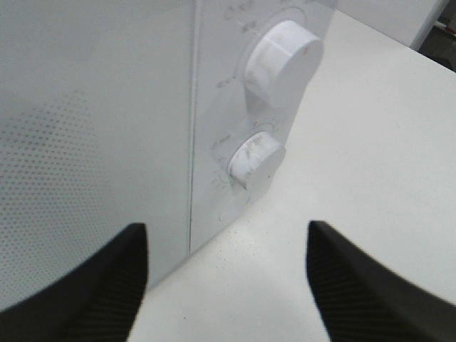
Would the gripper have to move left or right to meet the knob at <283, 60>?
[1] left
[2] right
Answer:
[2] right
